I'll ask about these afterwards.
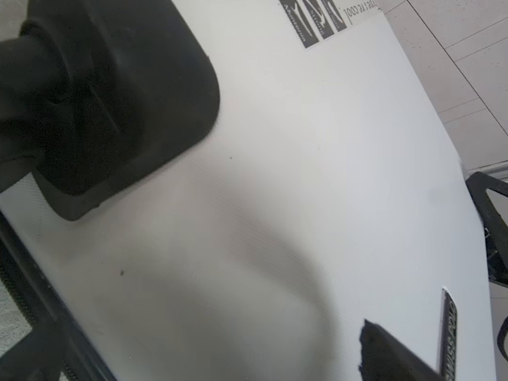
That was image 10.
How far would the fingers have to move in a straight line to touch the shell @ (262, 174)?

Around 5.1 cm, I'd say.

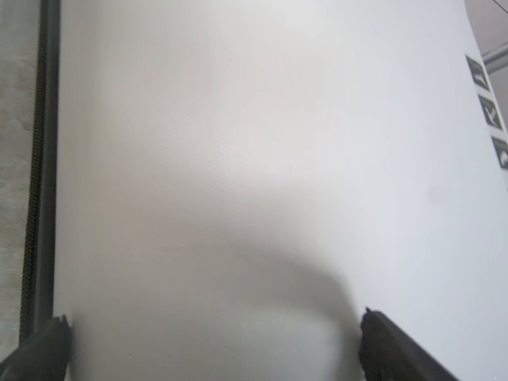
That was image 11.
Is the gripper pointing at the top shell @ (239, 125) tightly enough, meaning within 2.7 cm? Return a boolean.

False

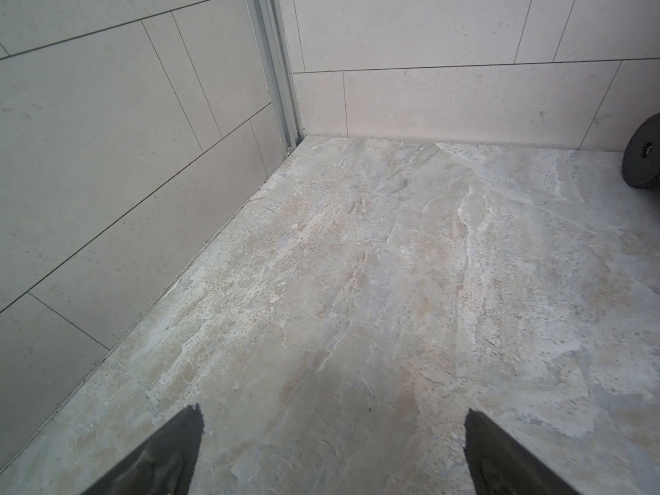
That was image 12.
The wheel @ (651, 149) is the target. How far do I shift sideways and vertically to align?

Correction is 29.8 cm to the right and 6.0 cm up.

